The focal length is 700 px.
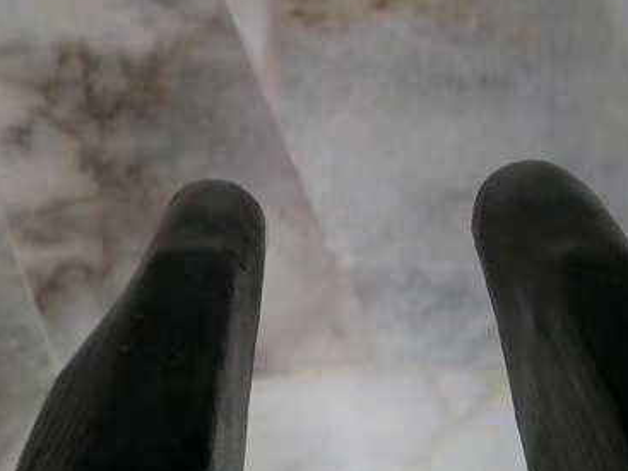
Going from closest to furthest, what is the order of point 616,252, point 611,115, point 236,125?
point 616,252 → point 611,115 → point 236,125

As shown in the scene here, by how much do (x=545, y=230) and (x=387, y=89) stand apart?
1.818 feet

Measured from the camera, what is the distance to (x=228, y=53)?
0.645m

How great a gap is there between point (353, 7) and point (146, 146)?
236mm

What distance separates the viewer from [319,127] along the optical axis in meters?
0.634

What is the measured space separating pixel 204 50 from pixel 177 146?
0.094 metres

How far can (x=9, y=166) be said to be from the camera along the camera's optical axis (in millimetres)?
700

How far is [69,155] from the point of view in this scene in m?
0.685

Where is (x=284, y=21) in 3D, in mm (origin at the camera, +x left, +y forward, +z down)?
(27, 633, -198)

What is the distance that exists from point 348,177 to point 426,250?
0.096 m

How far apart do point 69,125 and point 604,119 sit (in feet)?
1.637

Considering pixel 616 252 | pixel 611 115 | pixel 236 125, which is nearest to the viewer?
pixel 616 252

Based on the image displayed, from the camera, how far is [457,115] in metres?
0.609

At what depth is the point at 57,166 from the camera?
689mm

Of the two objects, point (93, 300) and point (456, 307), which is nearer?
point (456, 307)

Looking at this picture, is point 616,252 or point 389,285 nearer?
point 616,252

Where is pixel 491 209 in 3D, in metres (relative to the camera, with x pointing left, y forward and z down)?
(-0.025, 0.096, -0.004)

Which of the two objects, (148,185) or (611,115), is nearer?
(611,115)

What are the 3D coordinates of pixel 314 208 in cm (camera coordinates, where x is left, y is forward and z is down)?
(0.0, 64.0, -2.5)

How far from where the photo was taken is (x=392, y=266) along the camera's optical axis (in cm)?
63.0

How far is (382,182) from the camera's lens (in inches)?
24.65

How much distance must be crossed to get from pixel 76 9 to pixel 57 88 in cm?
8.0

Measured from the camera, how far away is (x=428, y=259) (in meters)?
0.623
